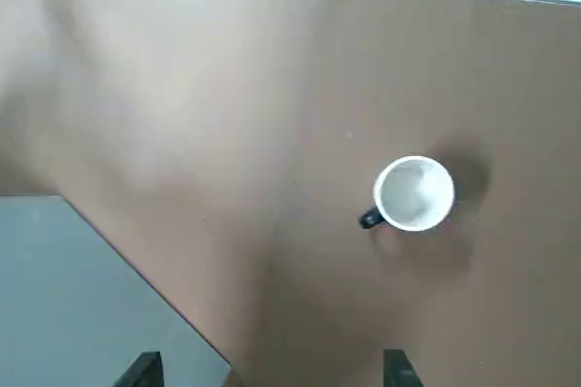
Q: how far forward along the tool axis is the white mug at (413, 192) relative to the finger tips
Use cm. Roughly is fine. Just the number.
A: 41
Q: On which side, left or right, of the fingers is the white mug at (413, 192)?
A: right
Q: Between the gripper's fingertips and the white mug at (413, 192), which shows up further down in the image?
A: the gripper's fingertips
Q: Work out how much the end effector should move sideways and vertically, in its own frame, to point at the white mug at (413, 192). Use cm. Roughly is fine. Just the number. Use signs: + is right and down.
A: (18, -5)
